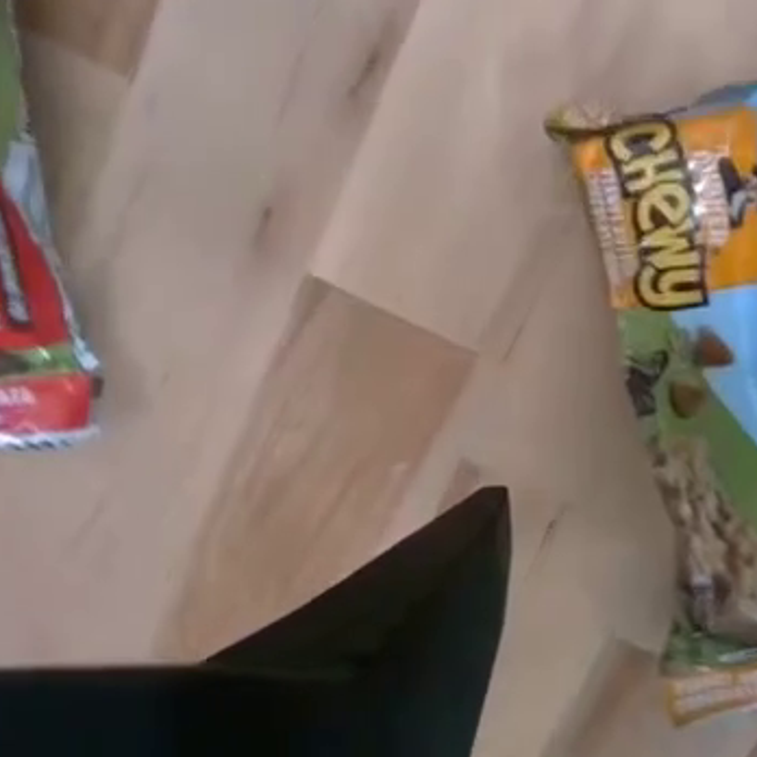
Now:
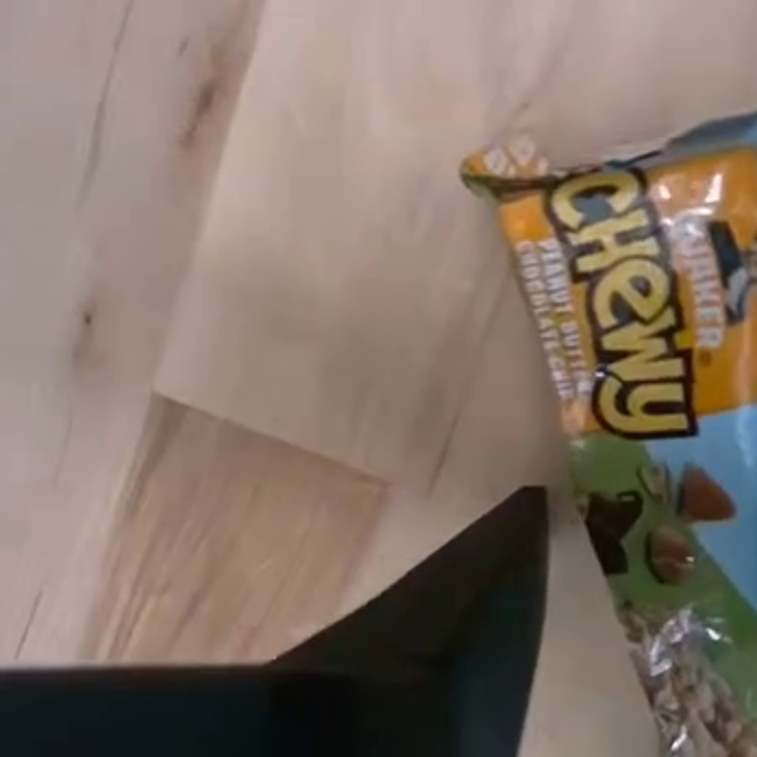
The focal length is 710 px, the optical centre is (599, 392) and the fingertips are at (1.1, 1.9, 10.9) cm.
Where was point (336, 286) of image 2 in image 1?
[447, 205]
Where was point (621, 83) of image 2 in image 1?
[666, 65]
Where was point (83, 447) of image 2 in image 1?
[251, 312]
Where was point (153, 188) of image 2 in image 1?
[326, 122]
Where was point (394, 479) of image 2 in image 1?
[480, 350]
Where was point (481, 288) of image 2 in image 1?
[554, 211]
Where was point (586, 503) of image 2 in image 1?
[627, 363]
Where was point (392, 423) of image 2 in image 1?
[482, 307]
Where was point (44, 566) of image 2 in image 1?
[210, 402]
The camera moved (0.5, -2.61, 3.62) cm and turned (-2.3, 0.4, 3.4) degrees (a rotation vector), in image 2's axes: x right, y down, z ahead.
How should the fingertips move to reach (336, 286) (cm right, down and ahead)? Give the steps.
In image 1: (447, 205)
Lens distortion: small
Without the rotation = (447, 205) rotated by (2.3, -0.4, -3.4) degrees = (428, 184)
Shift in y = 184 - 286 = -102 px
Pixels from centre = 184 - 392 = -208 px
Depth = (focal length * move down - pixels from centre * move ahead) / shift = (710 * (-2.61) - (-208) * 3.62) / (-102) = (-1853.1 - (-752.96)) / (-102) = -1100.14 / (-102) = 10.8 cm
Right of the camera = (x - centre x) * depth / focal length = (336 - 599) * 10.8 / 710 = -4.0 cm
Down from the camera = (y - centre y) * depth / focal length = (286 - 392) * 10.8 / 710 = -1.6 cm
Offset = (right, down, depth) - fingertips = (-4.0, -1.6, 10.8) - (1.1, 1.9, 10.9) = (-5.1, -3.5, -0.1) cm
If I closed now, would that point be between the fingertips? no
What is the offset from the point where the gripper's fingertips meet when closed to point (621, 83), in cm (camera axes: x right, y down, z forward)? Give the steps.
In image 1: (666, 65)
Lens distortion: small
Without the rotation = (666, 65) rotated by (2.3, -0.4, -3.4) degrees = (642, 27)
Shift in y = 27 - 83 = -56 px
Pixels from centre = 27 - 392 = -365 px
Depth = (focal length * move down - pixels from centre * move ahead) / shift = (710 * (-2.61) - (-365) * 3.62) / (-56) = (-1853.1 - (-1321.3)) / (-56) = -531.8 / (-56) = 9.5 cm
Right of the camera = (x - centre x) * depth / focal length = (621 - 599) * 9.5 / 710 = 0.3 cm
Down from the camera = (y - centre y) * depth / focal length = (83 - 392) * 9.5 / 710 = -4.1 cm
Offset = (right, down, depth) - fingertips = (0.3, -4.1, 9.5) - (1.1, 1.9, 10.9) = (-0.8, -6.0, -1.4) cm
If I closed now, would that point be between the fingertips? no
